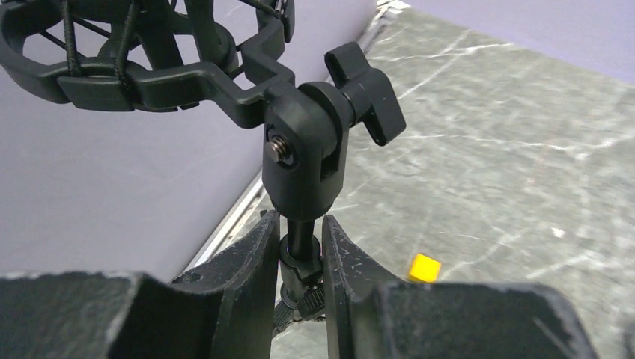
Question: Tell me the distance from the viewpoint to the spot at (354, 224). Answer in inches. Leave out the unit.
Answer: 15.3

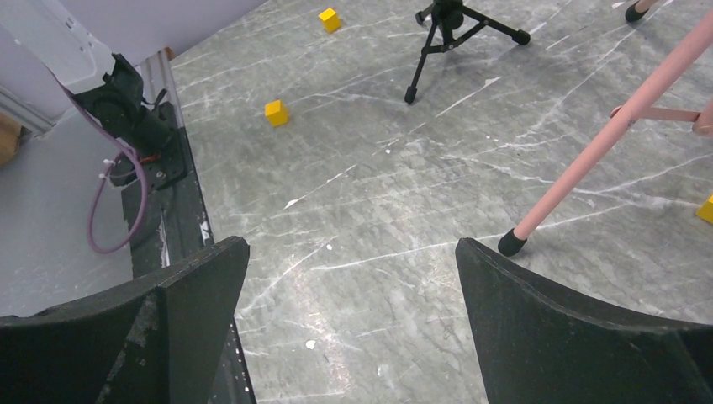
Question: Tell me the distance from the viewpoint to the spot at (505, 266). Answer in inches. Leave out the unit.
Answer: 4.3

